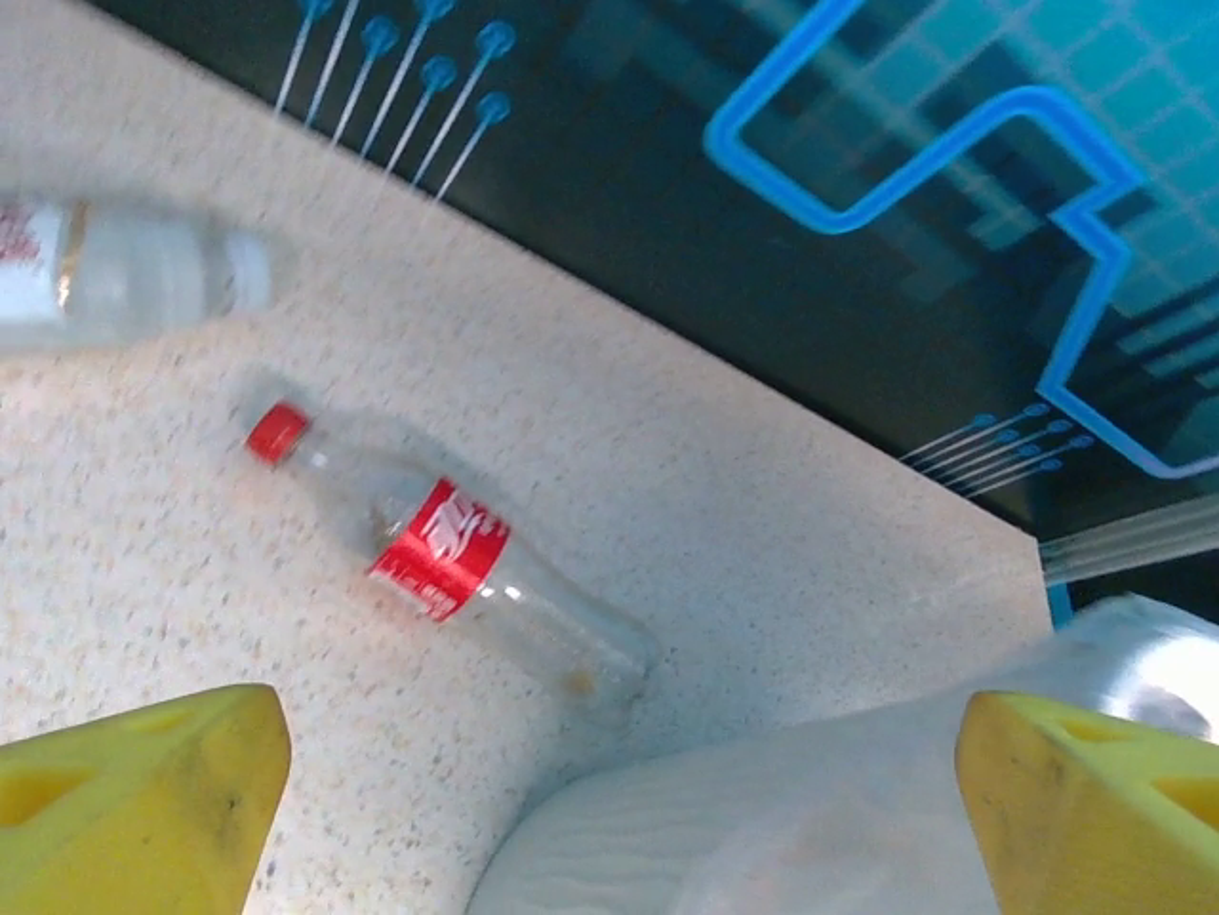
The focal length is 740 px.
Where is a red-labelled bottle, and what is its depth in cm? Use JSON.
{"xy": [454, 561], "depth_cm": 35.5}
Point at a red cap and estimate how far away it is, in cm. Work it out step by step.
Pixel: (277, 433)
Opposite edges: (258, 457), (297, 408)
Size in pixels = √((297 − 258)² + (457 − 408)²) = 63 px
Physical size ≈ 2.9 cm
Depth = focal length × physical size ÷ size in pixels = 740 × 2.9 ÷ 63 = 34.1 cm
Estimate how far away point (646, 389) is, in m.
0.56
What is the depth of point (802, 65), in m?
0.41
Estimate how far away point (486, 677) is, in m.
0.40
